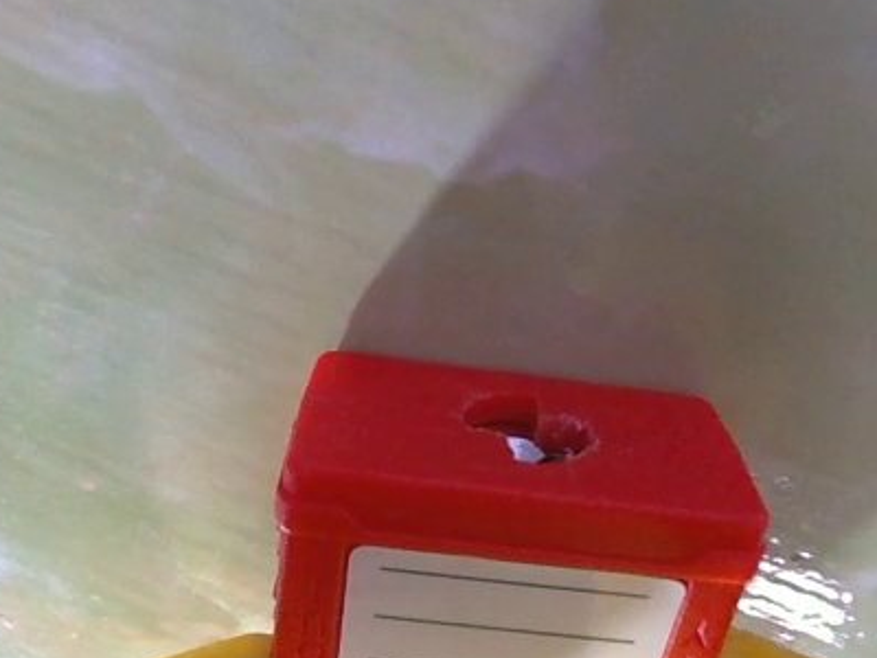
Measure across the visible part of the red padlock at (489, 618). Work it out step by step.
Physical size ≈ 3.5 cm
Endpoints: (277, 593), (721, 647)
Apparent size = √((721 - 277)² + (647 - 593)²) = 447 px
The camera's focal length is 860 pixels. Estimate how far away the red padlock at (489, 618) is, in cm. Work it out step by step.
Distance from the camera = focal length × physical size / apparent size = 860 × 3.5 / 447 = 6.7 cm
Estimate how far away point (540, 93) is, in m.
0.069
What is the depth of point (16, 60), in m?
0.068
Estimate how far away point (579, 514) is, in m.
0.062
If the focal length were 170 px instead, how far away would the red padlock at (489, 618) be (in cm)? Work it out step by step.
Distance from the camera = focal length × physical size / apparent size = 170 × 3.5 / 447 = 1.3 cm
